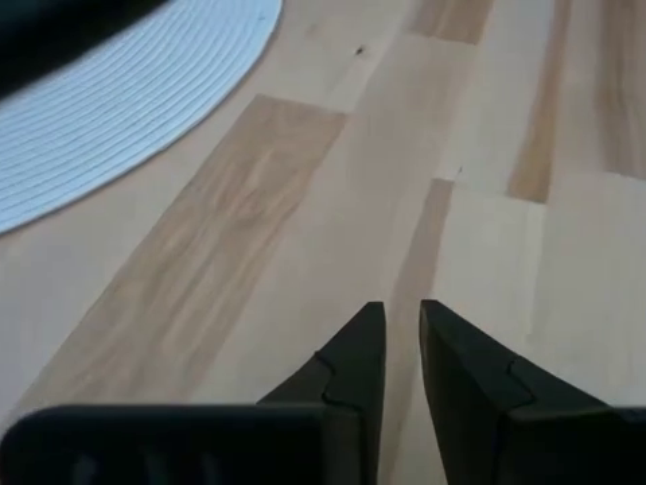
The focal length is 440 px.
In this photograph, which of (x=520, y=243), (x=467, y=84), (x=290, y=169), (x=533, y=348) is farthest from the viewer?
(x=467, y=84)

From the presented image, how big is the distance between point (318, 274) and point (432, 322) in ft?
0.226

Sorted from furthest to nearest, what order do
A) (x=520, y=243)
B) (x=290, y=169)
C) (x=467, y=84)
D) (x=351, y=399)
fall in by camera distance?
1. (x=467, y=84)
2. (x=290, y=169)
3. (x=520, y=243)
4. (x=351, y=399)

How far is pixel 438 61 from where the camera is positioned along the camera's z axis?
223 millimetres

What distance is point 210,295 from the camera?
5.95 inches

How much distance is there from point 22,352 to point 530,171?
194 millimetres

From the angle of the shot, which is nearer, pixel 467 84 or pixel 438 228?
pixel 438 228

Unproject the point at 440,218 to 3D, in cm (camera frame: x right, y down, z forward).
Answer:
(4.5, -0.9, 16.4)

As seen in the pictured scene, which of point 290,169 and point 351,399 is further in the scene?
point 290,169

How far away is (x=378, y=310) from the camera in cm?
9.9

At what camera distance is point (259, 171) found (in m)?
0.184

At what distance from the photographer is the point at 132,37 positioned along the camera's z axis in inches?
9.76

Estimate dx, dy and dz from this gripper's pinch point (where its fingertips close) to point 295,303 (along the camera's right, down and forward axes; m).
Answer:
(-0.030, 0.000, 0.039)

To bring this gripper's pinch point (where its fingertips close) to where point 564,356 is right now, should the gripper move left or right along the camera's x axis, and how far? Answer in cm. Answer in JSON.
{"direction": "right", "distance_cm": 5.5}

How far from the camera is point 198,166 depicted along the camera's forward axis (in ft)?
0.617

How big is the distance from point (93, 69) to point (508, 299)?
0.226 meters

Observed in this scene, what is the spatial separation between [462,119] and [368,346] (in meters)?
0.152

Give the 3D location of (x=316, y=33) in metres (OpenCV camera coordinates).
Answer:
(-0.003, -0.116, 0.243)

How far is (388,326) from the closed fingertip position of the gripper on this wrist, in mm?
33

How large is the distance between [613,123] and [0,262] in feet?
0.842

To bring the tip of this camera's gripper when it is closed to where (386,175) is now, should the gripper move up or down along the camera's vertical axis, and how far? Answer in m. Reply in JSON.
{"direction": "up", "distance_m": 0.048}

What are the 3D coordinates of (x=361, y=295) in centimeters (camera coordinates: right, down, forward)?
(1.3, 1.8, 14.7)

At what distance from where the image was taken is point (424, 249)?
156 mm

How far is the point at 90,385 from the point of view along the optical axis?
5.34 inches

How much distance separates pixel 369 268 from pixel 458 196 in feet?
0.164

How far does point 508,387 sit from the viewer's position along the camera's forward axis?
0.061m
